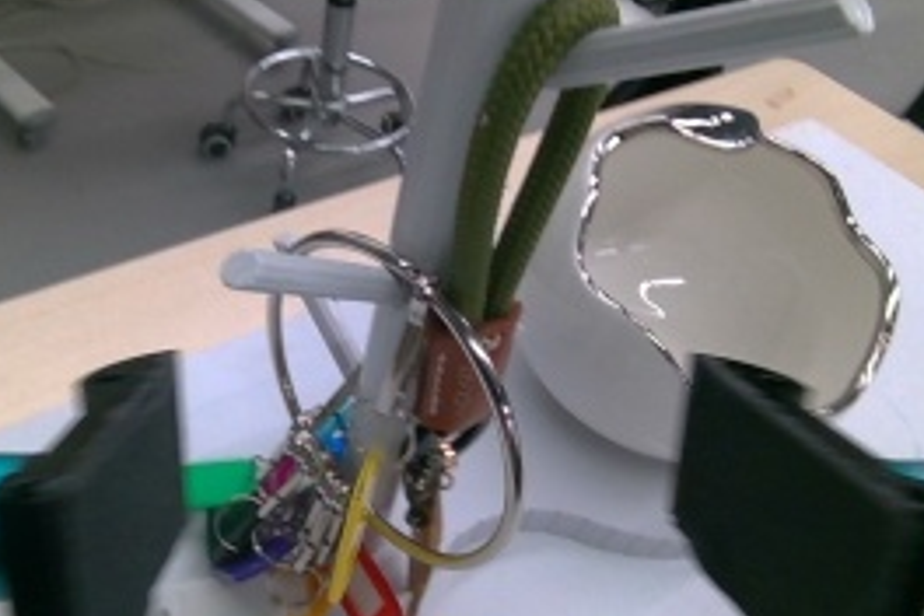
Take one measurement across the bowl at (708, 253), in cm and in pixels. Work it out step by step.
Actual size: about 13.2 cm
Edges: (634, 451), (786, 147)
Apparent size = sqrt((786 - 634)^2 + (451 - 147)^2) = 340 px
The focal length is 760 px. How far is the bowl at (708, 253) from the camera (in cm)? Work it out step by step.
Depth = focal length * actual size / apparent size = 760 * 13.2 / 340 = 29.5 cm
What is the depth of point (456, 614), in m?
0.264
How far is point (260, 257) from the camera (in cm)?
12.5
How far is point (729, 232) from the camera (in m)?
0.305
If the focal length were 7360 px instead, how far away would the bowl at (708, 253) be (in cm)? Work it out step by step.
Depth = focal length * actual size / apparent size = 7360 * 13.2 / 340 = 285.7 cm
